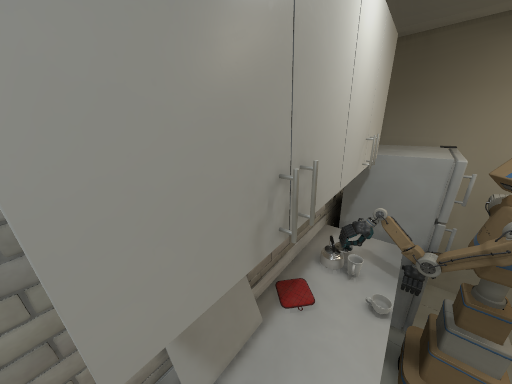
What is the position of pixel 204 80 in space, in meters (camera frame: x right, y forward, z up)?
(-0.062, 0.232, 0.134)

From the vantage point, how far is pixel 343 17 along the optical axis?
0.501 metres

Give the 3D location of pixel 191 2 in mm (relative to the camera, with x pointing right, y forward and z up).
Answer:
(-68, 204, 200)

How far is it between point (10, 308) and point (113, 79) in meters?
0.514

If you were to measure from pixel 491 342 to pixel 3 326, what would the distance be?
1.939 meters

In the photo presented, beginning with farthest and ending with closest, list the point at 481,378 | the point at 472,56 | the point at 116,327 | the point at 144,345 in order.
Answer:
the point at 472,56, the point at 481,378, the point at 144,345, the point at 116,327

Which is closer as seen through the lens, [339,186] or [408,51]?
[339,186]

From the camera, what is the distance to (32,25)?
0.422ft

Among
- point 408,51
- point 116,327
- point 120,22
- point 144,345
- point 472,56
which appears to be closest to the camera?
point 120,22

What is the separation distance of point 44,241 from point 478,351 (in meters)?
1.851

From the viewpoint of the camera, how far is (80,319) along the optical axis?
0.593 ft

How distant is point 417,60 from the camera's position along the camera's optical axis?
174.4 centimetres

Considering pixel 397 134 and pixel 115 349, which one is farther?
pixel 397 134

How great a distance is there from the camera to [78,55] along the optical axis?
0.148 metres

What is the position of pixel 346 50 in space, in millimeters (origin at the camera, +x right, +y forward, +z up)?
(262, 558, 409)

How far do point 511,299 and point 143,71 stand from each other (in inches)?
125.56

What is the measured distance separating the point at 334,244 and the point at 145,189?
122.6cm

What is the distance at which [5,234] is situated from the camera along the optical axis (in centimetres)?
34.8

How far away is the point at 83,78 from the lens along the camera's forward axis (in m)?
0.152

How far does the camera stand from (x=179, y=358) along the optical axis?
0.664 metres

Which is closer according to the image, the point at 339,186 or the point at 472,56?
the point at 339,186

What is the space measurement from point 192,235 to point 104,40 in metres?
0.213

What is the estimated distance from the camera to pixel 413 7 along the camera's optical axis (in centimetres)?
129.1
